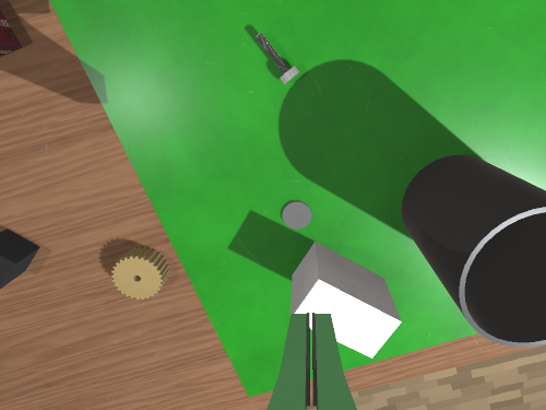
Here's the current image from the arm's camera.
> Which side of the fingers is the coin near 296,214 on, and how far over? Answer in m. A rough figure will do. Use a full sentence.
The side-to-side move that centers the gripper on the coin near 296,214 is 0.01m to the left.
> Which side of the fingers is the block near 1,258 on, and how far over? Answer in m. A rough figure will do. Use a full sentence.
The side-to-side move that centers the gripper on the block near 1,258 is 0.24m to the left.
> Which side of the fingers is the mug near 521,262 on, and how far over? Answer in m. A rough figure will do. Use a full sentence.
The side-to-side move that centers the gripper on the mug near 521,262 is 0.16m to the right.
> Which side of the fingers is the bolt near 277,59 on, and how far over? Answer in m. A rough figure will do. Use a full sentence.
The side-to-side move that centers the gripper on the bolt near 277,59 is 0.02m to the left.
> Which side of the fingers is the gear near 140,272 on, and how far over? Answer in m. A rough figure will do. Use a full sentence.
The side-to-side move that centers the gripper on the gear near 140,272 is 0.14m to the left.
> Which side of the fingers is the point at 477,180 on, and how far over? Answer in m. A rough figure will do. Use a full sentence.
The side-to-side move that centers the gripper on the point at 477,180 is 0.11m to the right.
